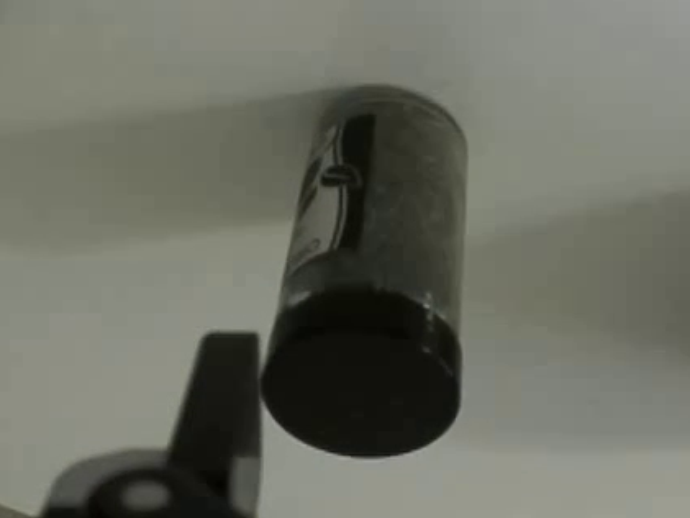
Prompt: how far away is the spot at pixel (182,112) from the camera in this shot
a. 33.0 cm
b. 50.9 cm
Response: a

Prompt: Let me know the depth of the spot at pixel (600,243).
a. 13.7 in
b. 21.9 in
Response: a

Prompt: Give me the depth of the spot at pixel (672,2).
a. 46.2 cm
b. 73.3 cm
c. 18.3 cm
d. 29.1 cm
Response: d

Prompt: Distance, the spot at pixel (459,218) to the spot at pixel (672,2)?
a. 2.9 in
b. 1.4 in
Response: a

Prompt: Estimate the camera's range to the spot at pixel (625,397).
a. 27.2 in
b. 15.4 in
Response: b

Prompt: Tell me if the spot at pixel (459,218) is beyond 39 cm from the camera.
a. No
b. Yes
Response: a

